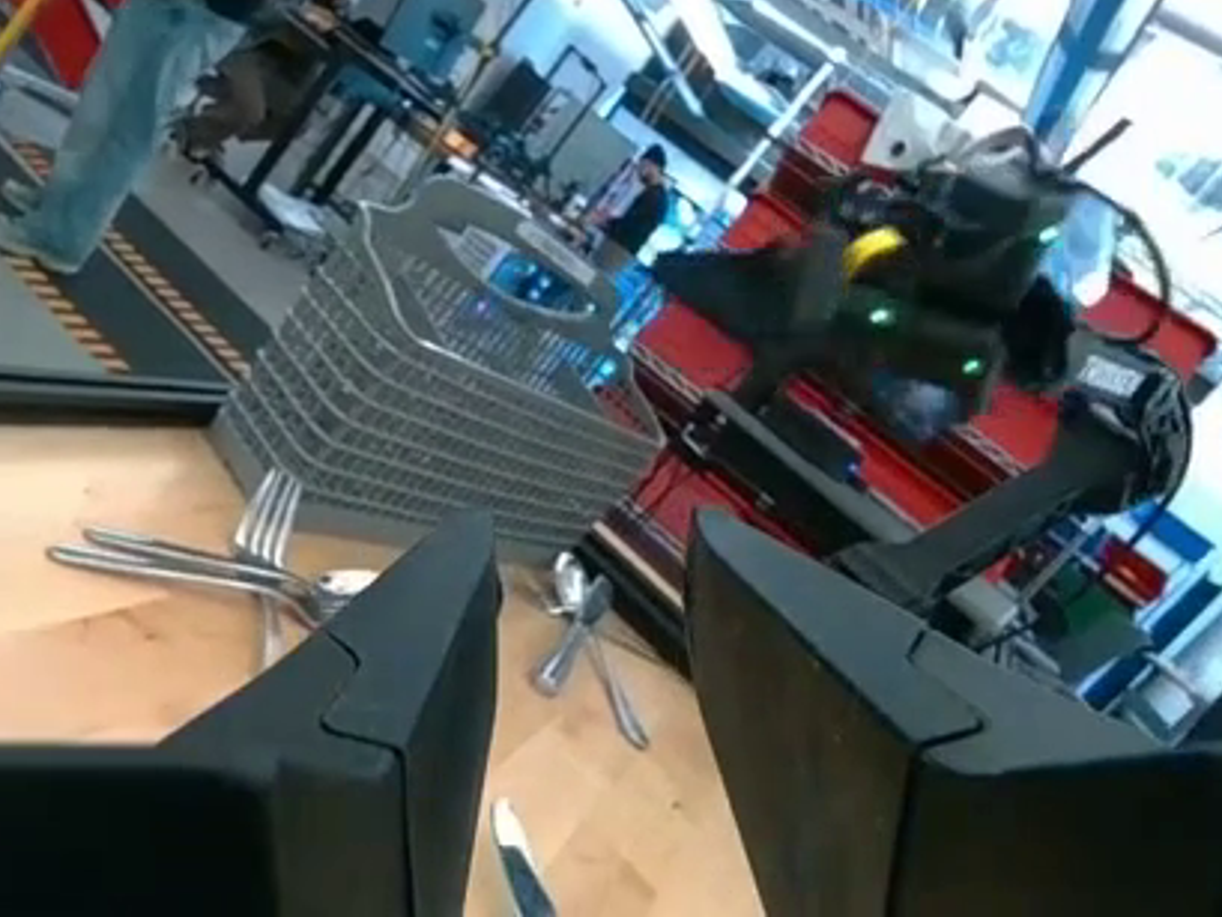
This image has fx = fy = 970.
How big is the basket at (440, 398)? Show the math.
Actual span ≈ 22.3 cm
Opposite edges: (365, 536), (567, 248)
Span in the image = sqrt((567 - 365)^2 + (536 - 248)^2) = 352 px
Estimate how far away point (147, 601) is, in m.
0.40
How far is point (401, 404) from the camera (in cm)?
51.0
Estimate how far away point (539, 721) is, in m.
0.54
